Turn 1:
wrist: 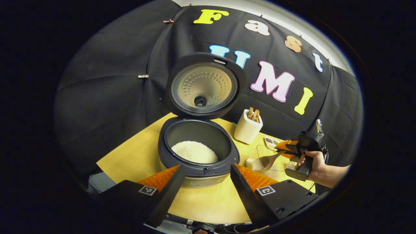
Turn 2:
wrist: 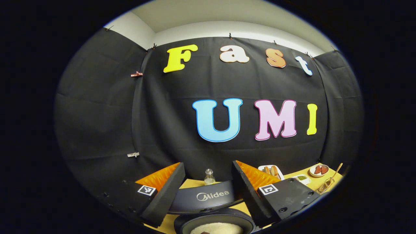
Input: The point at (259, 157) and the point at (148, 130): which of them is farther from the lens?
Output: the point at (148, 130)
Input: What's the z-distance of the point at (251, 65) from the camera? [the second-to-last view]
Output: 0.68 m
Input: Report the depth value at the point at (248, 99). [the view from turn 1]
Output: 0.78 m
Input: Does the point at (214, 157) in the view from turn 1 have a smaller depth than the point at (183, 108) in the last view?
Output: yep
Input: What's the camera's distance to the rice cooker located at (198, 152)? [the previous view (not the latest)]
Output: 0.34 m
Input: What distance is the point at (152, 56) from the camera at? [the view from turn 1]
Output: 0.67 m
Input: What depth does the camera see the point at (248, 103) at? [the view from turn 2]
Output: 0.66 m
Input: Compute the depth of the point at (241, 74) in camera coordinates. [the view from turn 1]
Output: 0.26 m
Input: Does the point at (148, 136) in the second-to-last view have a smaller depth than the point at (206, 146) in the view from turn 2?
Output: yep
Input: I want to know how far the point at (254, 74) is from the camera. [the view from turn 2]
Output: 0.67 m
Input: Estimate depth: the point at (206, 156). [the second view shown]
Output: 0.65 m
